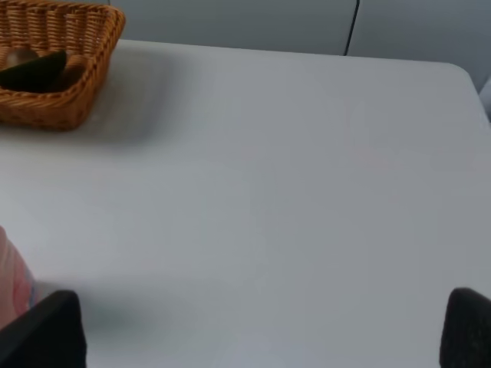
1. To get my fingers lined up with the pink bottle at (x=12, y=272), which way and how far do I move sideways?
0.174 metres left
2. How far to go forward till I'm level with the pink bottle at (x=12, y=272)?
about 0.194 metres
